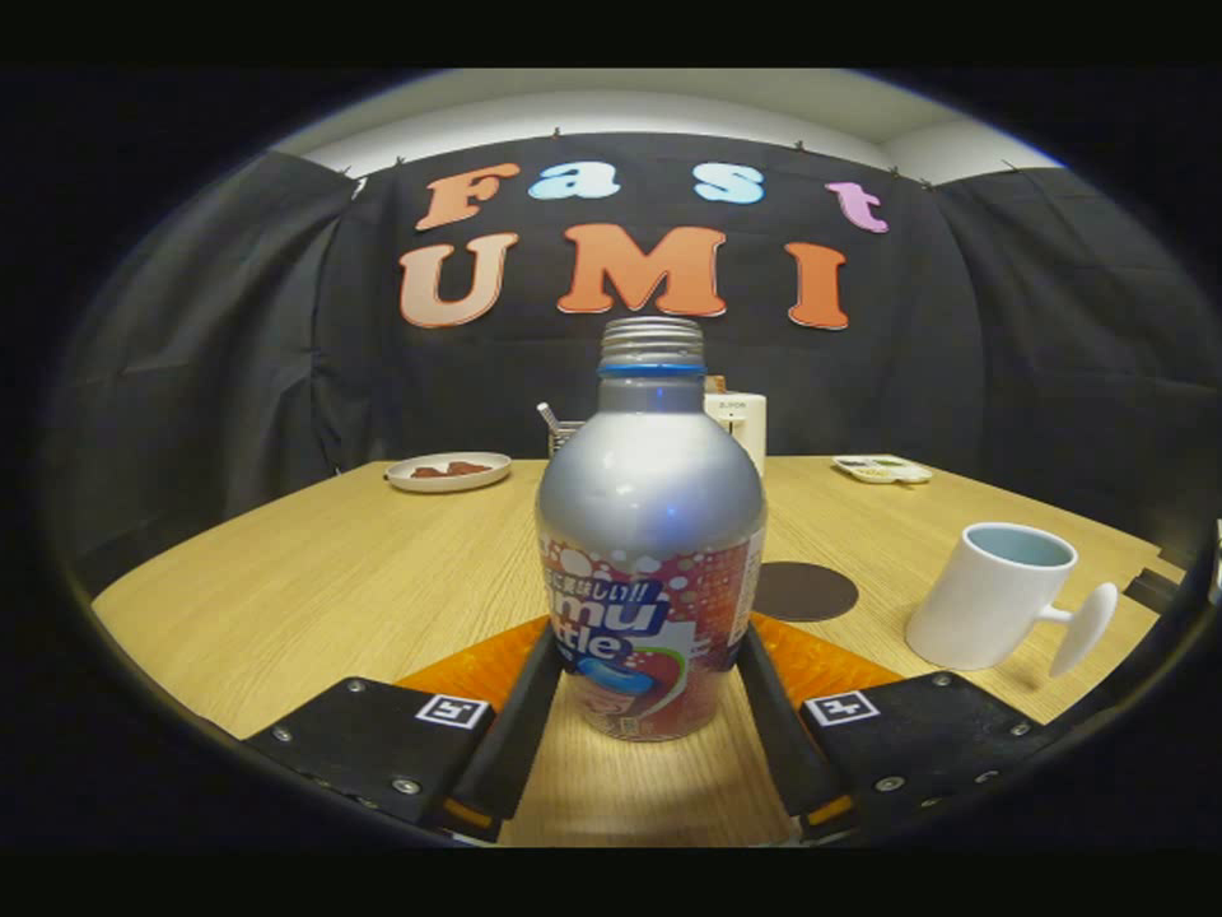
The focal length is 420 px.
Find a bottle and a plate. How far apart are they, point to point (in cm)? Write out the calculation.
Bottle: pixel (652, 507), depth ≈ 9.5 cm
Plate: pixel (430, 485), depth ≈ 49.0 cm
Gap in the image plane ≈ 26.4 cm
Depth gap = 49.0 - 9.5 = 39.5 cm
Straight-line distance = √(gap in the image plane² + depth gap²) = √(26.4² + 39.5²) = 47.5 cm
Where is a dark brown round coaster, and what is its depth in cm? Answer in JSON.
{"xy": [805, 594], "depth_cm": 23.6}
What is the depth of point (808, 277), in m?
0.65
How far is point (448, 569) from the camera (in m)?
0.28
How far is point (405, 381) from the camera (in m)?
0.74
